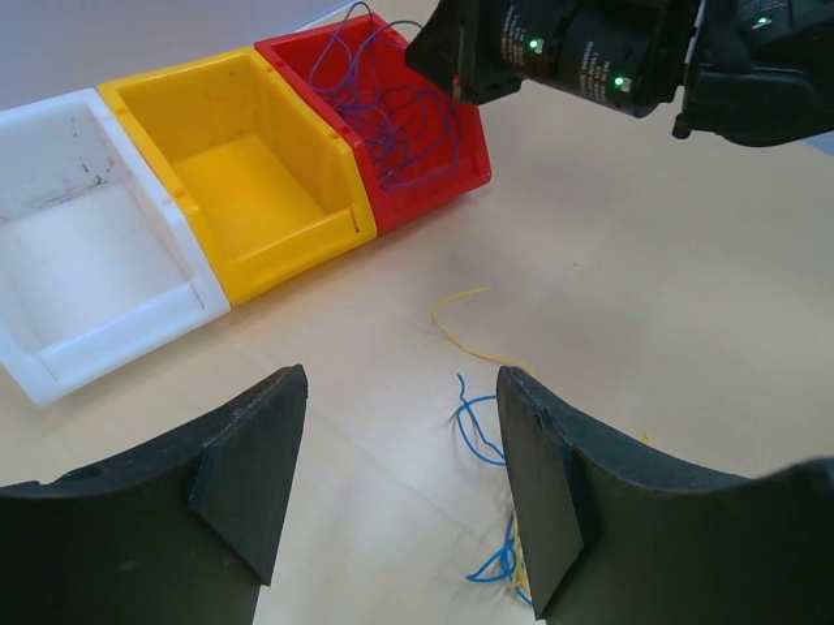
For moving the white bin located at [108, 279] to the yellow bin located at [262, 176], state the direction in the image: up or down.

Up

Where the white bin located at [108, 279] is the reference, is the yellow bin located at [262, 176] right or left of it in the photo?

Right

With respect to the red bin located at [293, 55], is the white bin located at [108, 279] on the right or the left as seen in the photo?

Left

with the red bin located at [293, 55] as reference, is the white bin located at [108, 279] up or down in the image

Down

